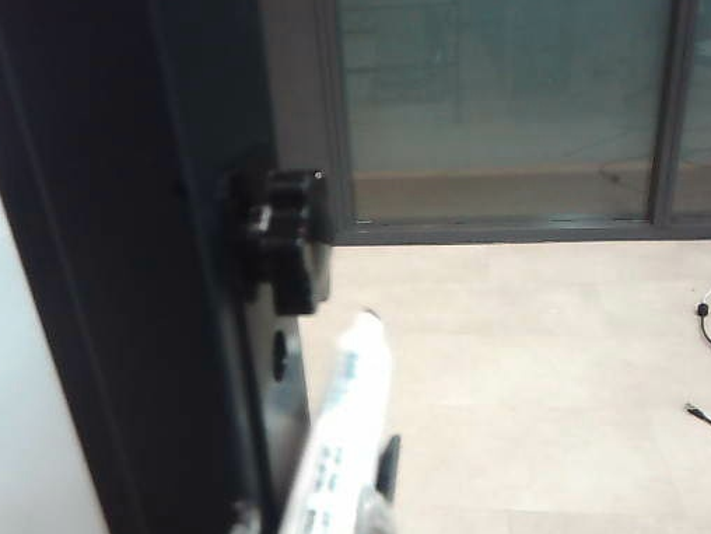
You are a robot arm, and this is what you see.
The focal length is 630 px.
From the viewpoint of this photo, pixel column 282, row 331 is 0.11 m away.
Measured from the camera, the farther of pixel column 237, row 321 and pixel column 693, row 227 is pixel column 693, row 227.
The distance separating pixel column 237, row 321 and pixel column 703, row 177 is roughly 2.34 m.
